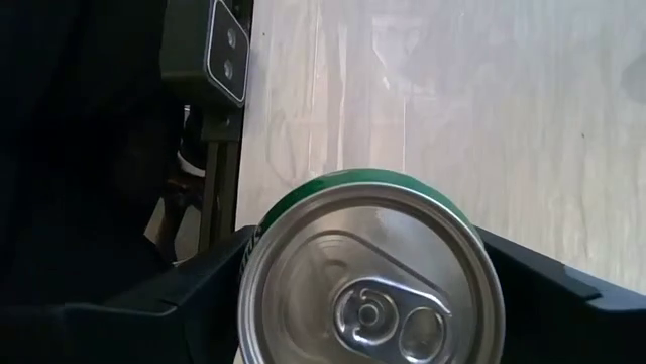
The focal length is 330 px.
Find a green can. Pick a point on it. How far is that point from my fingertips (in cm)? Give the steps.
Where the fingertips would meet: at (360, 238), depth ≈ 10.9 cm
Green can: at (372, 272), depth ≈ 7.1 cm
Ahead = object depth − fingertip depth = 7.1 − 10.9 = -3.8 cm
Right of the fingertips ≈ -0.1 cm
Down from the fingertips ≈ 0.1 cm
Distance = √(ahead² + right² + down²) = √((-3.8)² + (-0.1)² + 0.1²) = 3.8 cm
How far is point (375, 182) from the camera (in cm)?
7.2
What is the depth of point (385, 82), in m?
0.20
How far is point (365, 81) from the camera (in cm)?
20.1
